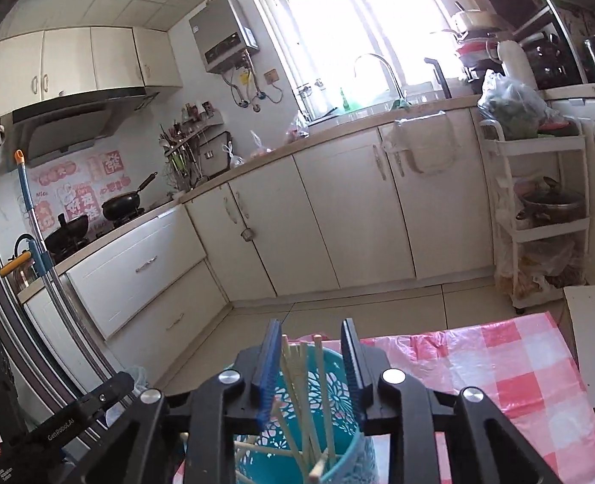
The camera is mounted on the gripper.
From where this photo was taken, how far away is point <379, 314>?

That's 3 ft.

Please estimate how far point <120, 245> lies from point <204, 202>.

About 2 ft apart.

Check if point <109, 120> is closer to camera than point <176, 118>. Reply YES or NO.

YES

What is the depth value of point <175, 103>?

Depth: 5 ft.

